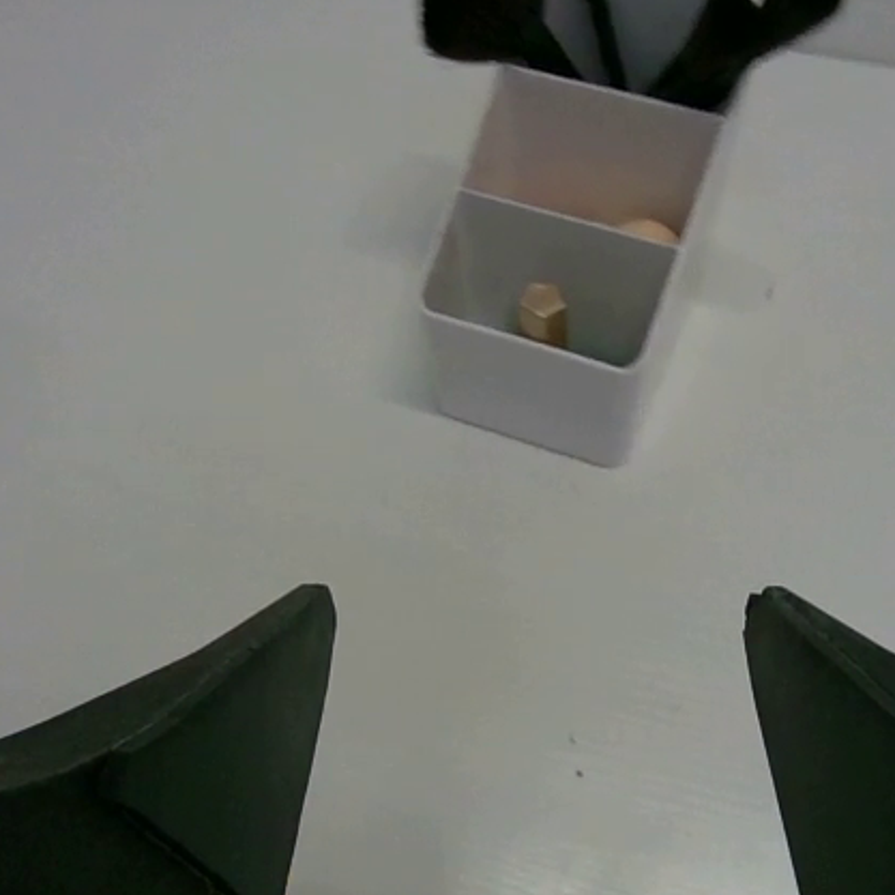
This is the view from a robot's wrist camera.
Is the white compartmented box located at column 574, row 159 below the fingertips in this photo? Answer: no
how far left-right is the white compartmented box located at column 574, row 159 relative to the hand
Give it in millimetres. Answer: right by 14 mm
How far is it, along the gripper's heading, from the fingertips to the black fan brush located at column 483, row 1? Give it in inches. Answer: 10.3 in
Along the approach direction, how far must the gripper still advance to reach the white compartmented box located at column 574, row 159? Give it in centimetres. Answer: 26.2 cm
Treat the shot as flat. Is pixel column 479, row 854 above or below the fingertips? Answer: below
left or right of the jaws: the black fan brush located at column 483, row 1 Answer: left
